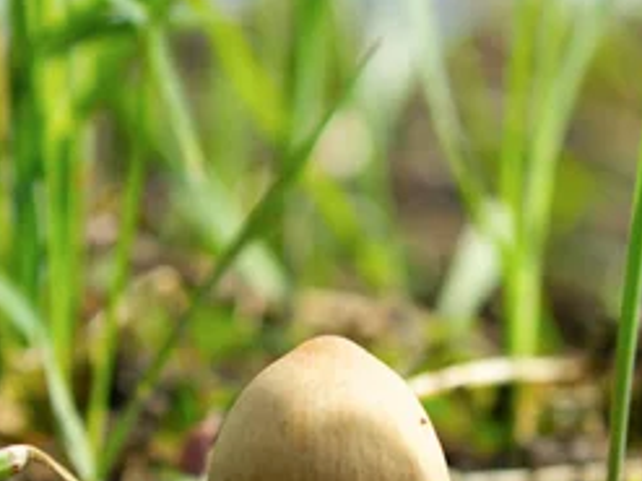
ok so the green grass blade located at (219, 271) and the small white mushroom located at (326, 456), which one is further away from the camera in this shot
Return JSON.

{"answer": "green grass blade"}

